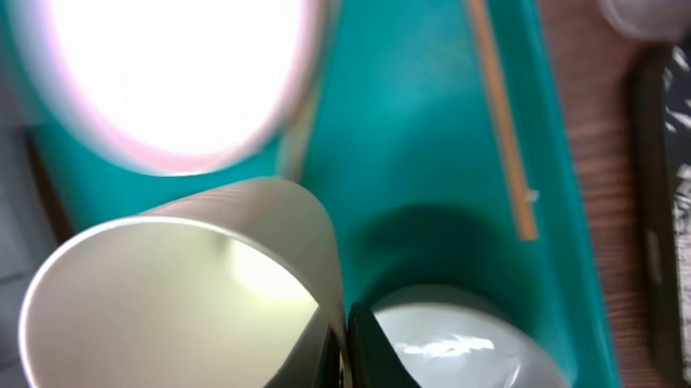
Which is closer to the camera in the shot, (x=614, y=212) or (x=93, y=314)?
(x=93, y=314)

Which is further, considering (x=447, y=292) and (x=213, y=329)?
(x=447, y=292)

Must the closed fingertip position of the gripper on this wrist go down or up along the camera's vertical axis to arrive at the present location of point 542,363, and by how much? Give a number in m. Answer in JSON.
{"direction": "down", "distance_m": 0.040}

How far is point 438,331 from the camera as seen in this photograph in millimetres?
164

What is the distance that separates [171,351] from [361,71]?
0.510 feet

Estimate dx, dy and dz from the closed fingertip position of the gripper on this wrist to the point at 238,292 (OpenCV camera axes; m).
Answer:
(-0.041, 0.005, 0.043)

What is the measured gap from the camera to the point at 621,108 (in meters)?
0.161

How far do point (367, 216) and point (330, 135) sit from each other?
2.04 inches

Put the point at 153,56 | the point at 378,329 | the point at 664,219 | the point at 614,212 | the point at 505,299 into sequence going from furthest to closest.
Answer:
the point at 153,56, the point at 505,299, the point at 614,212, the point at 664,219, the point at 378,329

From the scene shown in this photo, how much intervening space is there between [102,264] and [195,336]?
0.042m

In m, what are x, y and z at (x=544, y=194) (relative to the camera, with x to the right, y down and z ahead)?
(0.100, 0.001, 0.173)

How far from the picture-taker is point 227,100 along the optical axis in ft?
0.707

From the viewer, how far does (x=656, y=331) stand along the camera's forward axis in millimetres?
169

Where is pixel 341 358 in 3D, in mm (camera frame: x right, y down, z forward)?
(0, 36, 76)

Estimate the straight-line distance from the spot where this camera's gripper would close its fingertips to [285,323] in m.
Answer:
0.048

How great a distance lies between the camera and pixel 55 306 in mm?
81

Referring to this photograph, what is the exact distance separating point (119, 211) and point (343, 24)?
21.4 centimetres

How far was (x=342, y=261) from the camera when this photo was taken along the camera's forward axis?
8.53 inches

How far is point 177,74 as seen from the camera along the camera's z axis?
223mm

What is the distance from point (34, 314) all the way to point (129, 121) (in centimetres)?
19.2

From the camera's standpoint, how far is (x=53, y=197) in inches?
10.33

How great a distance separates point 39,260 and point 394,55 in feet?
0.895

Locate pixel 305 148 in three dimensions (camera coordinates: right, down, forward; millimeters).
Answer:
(-22, -26, 209)

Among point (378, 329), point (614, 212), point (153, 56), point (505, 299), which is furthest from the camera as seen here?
point (153, 56)

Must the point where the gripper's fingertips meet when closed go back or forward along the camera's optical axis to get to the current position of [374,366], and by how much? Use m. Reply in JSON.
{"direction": "back", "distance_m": 0.035}

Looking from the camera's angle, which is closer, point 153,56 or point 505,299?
point 505,299

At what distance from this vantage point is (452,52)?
175 millimetres
